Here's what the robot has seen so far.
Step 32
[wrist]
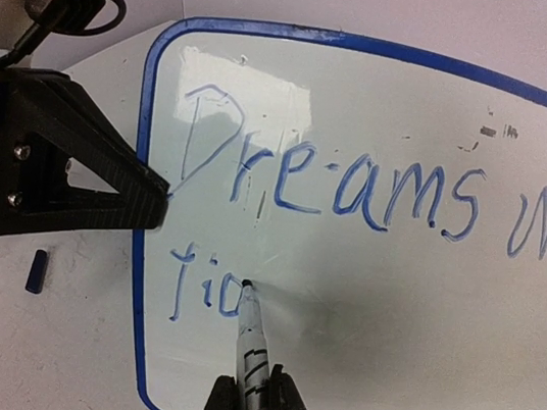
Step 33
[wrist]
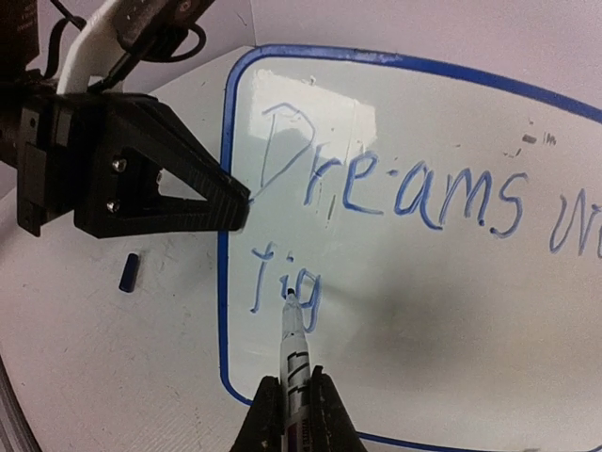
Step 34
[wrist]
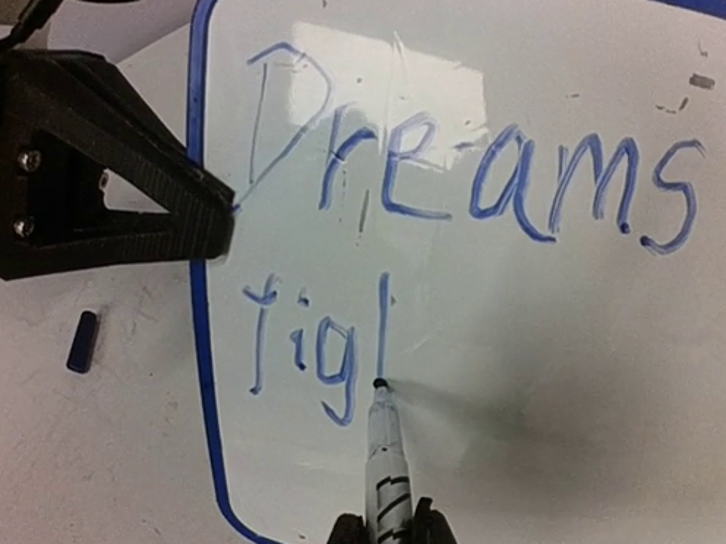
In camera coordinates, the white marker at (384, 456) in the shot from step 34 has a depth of 11.3 cm.
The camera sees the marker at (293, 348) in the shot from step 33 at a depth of 10.6 cm.
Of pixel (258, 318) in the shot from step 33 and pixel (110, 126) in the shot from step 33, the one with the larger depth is pixel (258, 318) in the shot from step 33.
